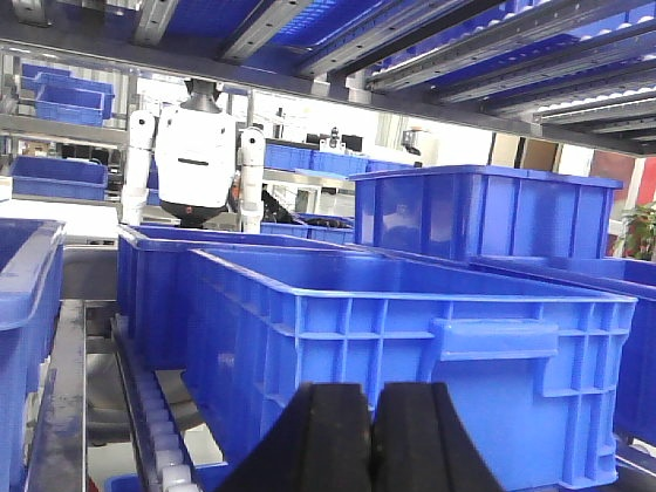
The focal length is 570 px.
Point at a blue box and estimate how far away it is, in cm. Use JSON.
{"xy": [469, 353], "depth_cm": 41.0}
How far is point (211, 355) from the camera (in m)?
0.568
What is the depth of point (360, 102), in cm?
126.1
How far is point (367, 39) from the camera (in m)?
0.954
